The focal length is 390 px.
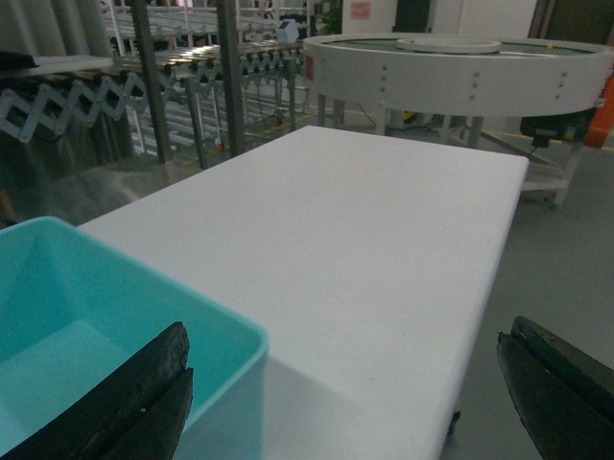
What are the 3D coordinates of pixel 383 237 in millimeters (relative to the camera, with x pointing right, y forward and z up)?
(85, 492, 4)

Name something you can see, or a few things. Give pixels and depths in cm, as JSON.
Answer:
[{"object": "turquoise blue box", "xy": [164, 280], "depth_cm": 22.9}, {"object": "table", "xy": [364, 210], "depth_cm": 55.8}]

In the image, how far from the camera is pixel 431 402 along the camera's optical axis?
0.284 meters

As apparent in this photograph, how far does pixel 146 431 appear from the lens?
0.257 feet

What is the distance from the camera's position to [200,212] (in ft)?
1.805

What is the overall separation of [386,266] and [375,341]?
0.391 ft

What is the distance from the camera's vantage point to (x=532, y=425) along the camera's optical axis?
9.4 centimetres

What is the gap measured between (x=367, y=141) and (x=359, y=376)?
0.630 metres

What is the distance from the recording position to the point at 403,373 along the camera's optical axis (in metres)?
0.306

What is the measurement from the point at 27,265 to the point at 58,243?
0.110 ft

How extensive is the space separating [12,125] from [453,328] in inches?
57.53

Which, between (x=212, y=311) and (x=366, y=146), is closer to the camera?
(x=212, y=311)

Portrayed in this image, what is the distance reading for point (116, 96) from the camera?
1.507 meters

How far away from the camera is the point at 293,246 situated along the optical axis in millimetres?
469

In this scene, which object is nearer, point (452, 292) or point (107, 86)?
point (452, 292)

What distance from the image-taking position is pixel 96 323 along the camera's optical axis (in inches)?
12.80

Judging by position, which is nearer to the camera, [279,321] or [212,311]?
[212,311]

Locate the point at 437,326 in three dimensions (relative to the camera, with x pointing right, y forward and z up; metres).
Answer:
(0.111, 0.354, -0.079)
